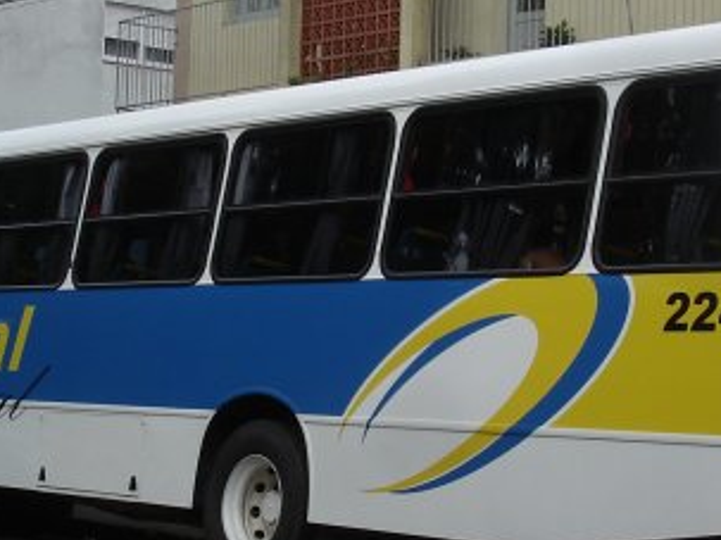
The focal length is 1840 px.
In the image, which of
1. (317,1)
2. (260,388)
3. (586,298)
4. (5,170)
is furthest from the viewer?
(317,1)

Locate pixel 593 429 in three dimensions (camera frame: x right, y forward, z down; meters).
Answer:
(1.23, 9.74, 0.84)

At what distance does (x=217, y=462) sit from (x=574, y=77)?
3834mm

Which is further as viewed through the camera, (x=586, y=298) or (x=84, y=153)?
(x=84, y=153)

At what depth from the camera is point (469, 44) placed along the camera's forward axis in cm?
2018

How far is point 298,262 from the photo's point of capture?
39.0 feet

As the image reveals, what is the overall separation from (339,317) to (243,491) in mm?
1488

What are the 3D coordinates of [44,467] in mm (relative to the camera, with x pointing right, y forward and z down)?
(-2384, 13975, 1488)

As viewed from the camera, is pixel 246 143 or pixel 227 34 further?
pixel 227 34

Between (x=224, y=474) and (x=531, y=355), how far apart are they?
114 inches

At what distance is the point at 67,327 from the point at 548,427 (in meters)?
5.01

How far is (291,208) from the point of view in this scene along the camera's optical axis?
12.0m

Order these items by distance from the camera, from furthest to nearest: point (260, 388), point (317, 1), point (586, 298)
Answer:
point (317, 1) → point (260, 388) → point (586, 298)

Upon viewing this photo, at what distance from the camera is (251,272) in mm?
12233

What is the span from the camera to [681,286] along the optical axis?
30.8ft

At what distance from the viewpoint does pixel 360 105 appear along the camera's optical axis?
11583 millimetres

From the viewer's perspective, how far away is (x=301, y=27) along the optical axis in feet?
71.3

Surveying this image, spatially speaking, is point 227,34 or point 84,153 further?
point 227,34

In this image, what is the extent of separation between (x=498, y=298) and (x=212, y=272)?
9.06ft

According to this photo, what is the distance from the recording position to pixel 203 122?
1281cm

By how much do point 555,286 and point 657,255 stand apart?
28.3 inches

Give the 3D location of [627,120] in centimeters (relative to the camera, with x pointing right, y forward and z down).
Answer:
(143, 986, -81)

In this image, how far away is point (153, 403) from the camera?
1291 centimetres
